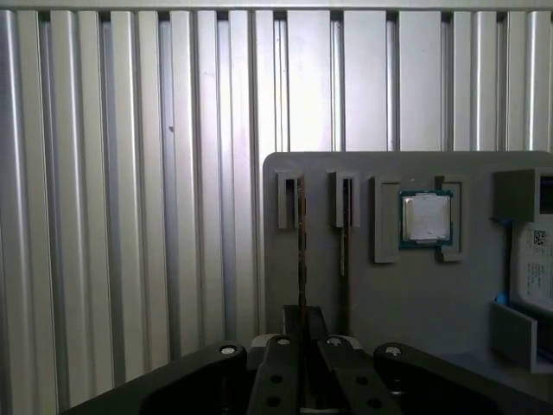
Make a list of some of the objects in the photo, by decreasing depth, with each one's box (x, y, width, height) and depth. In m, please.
1. gray plastic holder board: [264, 152, 289, 242]; 0.238 m
2. gray plastic holder board: [490, 303, 63, 71]; 0.220 m

